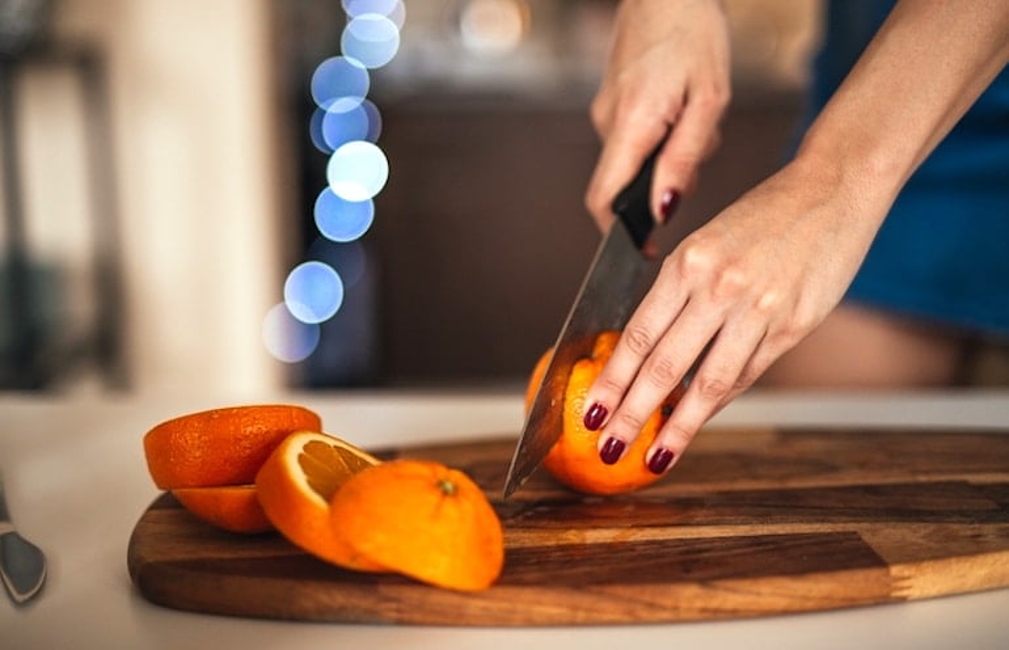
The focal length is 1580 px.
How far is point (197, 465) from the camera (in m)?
0.688
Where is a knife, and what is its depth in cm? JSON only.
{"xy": [589, 320], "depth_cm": 77.5}
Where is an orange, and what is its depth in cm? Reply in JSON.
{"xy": [220, 443], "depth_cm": 68.8}
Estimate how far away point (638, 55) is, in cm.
87.9
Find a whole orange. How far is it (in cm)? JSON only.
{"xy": [583, 440], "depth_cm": 72.2}
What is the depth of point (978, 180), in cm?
102.8
